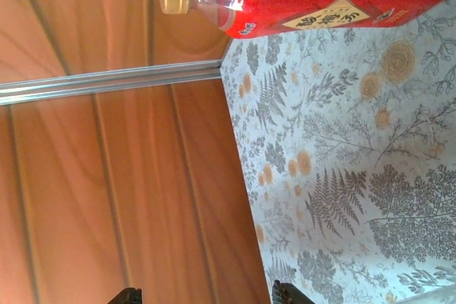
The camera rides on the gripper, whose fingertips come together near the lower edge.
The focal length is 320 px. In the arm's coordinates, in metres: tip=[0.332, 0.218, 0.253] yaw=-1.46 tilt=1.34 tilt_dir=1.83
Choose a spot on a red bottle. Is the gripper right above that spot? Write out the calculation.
Red bottle: at (244, 18)
Where the gripper would land: right of the image
Gap right in the image ≈ -0.178 m
Gap up in the image ≈ 0.056 m
Image right, in the arm's axes = (cos(yaw), sin(yaw)) = (cos(-1.46), sin(-1.46)) = (0.111, -0.994)
Image up, in the arm's axes = (-sin(yaw), cos(yaw)) = (0.994, 0.111)
Move = gap right · image right + gap up · image up = -0.178 · (0.111, -0.994) + 0.056 · (0.994, 0.111) = (0.036, 0.183) m
Goal = tip + move = (0.332, 0.218) + (0.036, 0.183) = (0.368, 0.401) m
Length of the move = √(0.036² + 0.183²) = 0.187 m
Lined up (within 0.02 m)? 0.187 ≥ 0.02, so no
